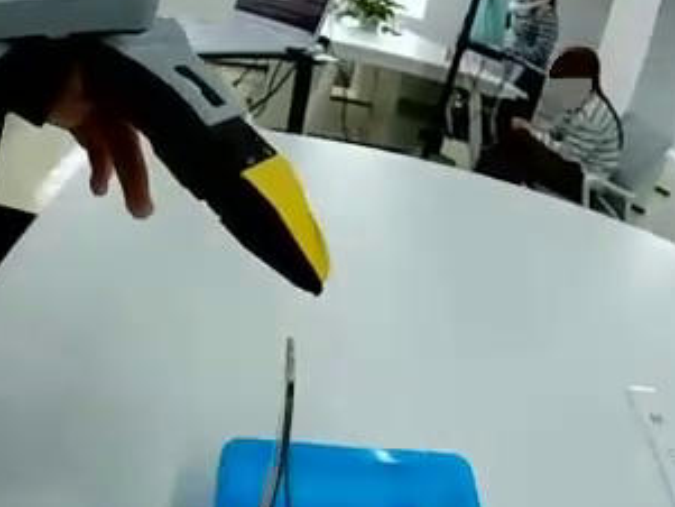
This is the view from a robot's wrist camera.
Query: I need the actual distance from the spot at pixel (355, 106) to the spot at pixel (131, 355), not the on-screen one. I need it in cm.
Result: 330.9 cm
Query: What's the z-distance of the spot at pixel (131, 355) from the camera, in cm?
Result: 28.4 cm
Query: Could you figure out which of the spot at pixel (28, 19) and the spot at pixel (115, 438) is farther away?
Result: the spot at pixel (115, 438)
Query: Looking at this photo, what's the depth of the spot at pixel (523, 310), in cm?
Result: 44.3 cm
